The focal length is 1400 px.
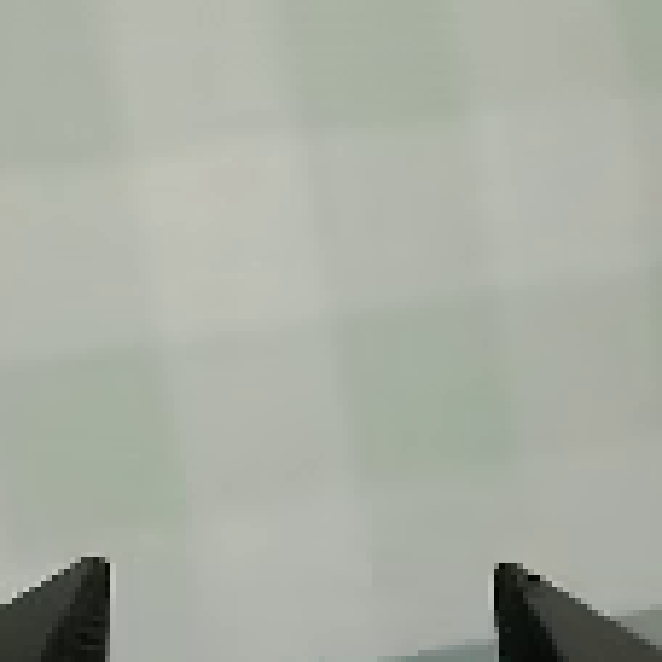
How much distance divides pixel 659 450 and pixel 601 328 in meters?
0.03

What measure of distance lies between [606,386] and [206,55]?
0.12 m

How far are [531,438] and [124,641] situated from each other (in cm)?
10.2

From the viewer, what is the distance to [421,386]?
0.32 meters

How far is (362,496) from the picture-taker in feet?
1.03

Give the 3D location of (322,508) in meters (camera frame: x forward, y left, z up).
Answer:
(0.311, 0.002, -0.040)

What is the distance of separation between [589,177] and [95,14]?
11.6cm

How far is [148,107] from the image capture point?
0.30m

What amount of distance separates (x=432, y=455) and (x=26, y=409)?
0.09 metres

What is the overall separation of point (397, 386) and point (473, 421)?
0.064 ft

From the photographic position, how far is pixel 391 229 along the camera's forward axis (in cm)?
31.3

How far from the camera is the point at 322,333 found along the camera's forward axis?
310 millimetres

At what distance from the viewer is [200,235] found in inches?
11.99

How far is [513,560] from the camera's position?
1.049 ft

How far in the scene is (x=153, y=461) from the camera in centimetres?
30.4

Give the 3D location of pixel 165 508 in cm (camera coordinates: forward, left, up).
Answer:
(30.4, 3.6, -3.9)

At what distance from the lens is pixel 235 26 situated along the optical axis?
0.30m

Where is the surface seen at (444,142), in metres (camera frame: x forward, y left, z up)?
(0.315, -0.025, 0.042)
